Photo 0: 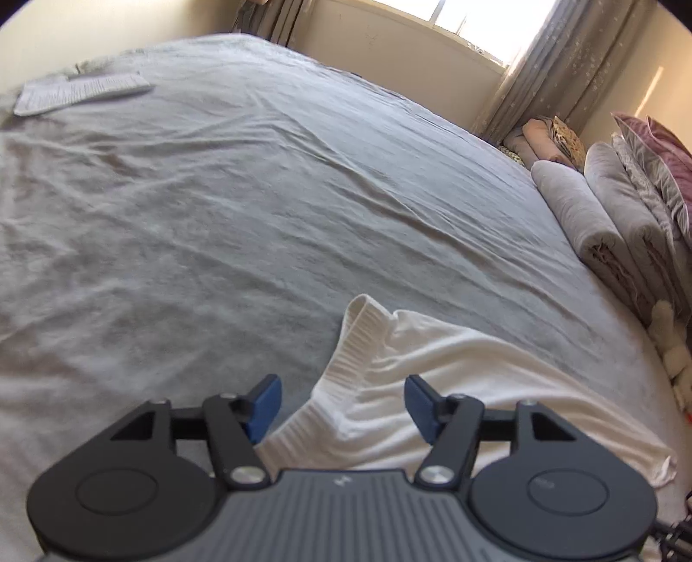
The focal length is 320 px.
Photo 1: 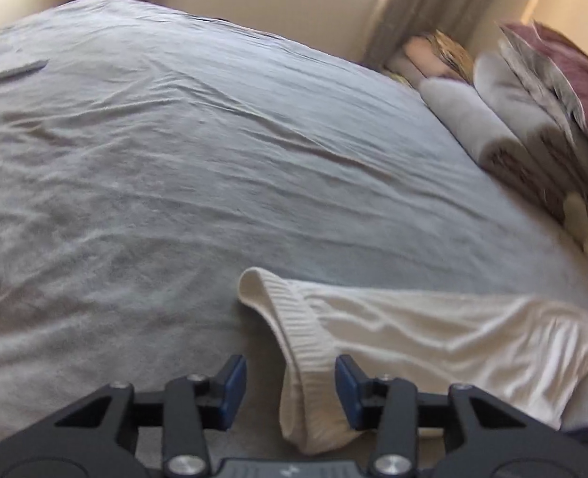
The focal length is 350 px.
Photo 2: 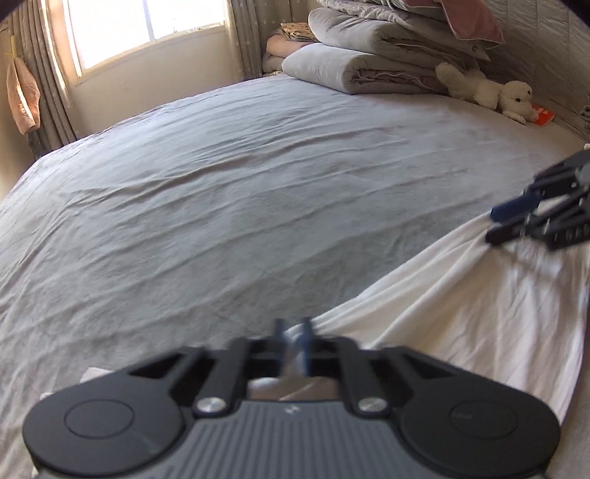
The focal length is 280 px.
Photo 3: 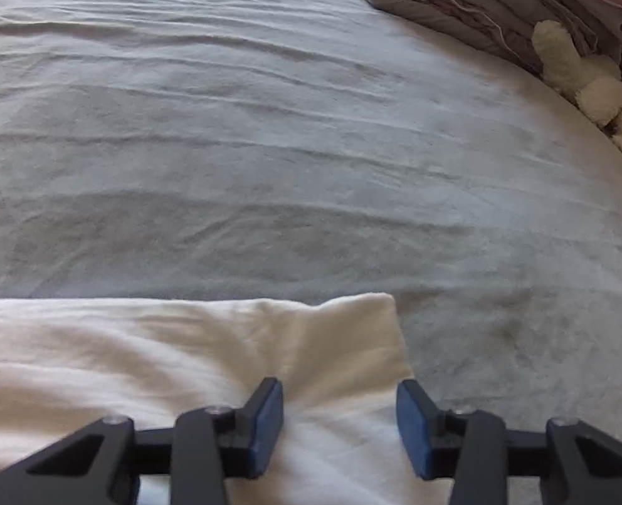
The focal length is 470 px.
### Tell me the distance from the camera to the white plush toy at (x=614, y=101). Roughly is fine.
62 cm

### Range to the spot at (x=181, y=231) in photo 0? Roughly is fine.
23 cm

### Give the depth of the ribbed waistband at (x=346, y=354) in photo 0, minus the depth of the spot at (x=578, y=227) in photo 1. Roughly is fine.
-55 cm

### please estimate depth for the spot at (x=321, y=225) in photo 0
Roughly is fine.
30 cm

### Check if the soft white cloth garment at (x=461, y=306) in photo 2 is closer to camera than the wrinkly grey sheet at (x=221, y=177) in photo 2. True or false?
true

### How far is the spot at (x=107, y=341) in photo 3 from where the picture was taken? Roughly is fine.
14 cm

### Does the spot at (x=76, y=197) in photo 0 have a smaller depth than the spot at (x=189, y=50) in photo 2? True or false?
true

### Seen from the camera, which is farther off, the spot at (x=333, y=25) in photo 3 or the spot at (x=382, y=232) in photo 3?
the spot at (x=333, y=25) in photo 3

